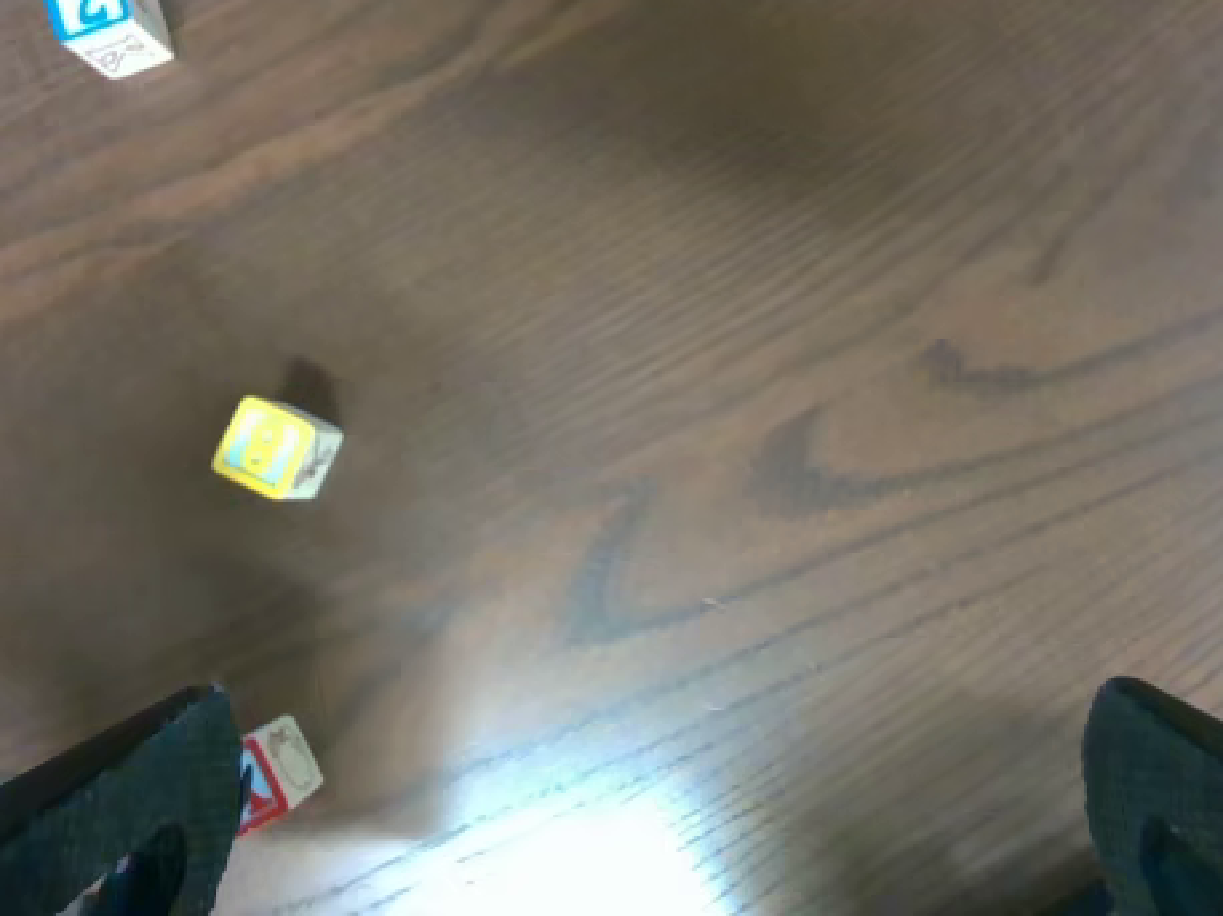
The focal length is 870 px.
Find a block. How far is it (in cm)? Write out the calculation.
Location: (102, 4)
Endpoints: (57, 34), (156, 1)
Size in pixels = √((156 − 57)² + (34 − 1)²) = 104 px
Physical size ≈ 3.9 cm
Distance = focal length × physical size / size in pixels = 870 × 3.9 / 104 = 32.6 cm
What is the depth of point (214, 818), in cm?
9.2
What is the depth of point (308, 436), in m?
0.313
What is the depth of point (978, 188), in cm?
34.3
